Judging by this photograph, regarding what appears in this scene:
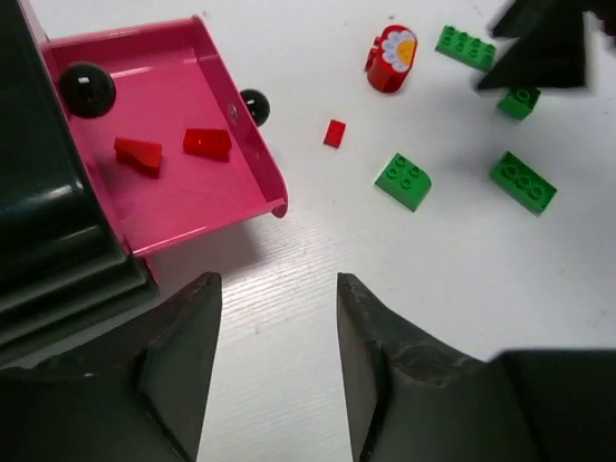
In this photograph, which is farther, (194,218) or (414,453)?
(194,218)

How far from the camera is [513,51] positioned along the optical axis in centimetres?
31.0

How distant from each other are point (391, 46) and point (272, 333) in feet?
1.001

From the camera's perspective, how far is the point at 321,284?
0.386 m

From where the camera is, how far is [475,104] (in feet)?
1.573

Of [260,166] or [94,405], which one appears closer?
[94,405]

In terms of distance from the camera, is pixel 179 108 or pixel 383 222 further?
pixel 383 222

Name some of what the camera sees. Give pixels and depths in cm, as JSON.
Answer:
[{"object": "pink box", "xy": [179, 195], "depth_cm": 31.8}]

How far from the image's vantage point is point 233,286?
1.221 feet

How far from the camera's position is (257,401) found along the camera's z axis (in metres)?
0.347

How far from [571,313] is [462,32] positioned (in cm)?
31.8

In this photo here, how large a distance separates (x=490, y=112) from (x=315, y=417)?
362 millimetres

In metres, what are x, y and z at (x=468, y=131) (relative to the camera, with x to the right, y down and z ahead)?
(0.168, -0.105, 0.466)

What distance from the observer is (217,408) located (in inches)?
13.37

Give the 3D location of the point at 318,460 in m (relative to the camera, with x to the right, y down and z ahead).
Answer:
(0.008, 0.180, 0.341)

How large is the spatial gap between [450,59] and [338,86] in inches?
5.48

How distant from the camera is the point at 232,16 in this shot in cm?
46.2

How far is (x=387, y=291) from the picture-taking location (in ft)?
1.293
